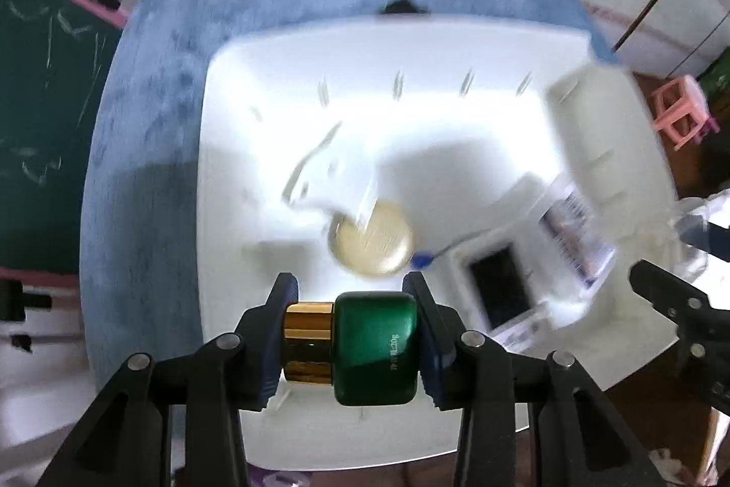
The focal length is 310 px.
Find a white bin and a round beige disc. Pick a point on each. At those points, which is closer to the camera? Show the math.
White bin: at (226, 146), depth ≈ 17.9 cm
Round beige disc: at (372, 240), depth ≈ 20.4 cm
Depths: 17.9 < 20.4
Answer: white bin
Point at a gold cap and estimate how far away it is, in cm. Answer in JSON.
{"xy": [308, 342], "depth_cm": 8.6}
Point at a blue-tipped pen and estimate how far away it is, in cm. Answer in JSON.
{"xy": [424, 258], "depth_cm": 21.1}
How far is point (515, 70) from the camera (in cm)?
21.3
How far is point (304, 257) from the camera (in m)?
0.217
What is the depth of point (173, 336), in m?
0.205
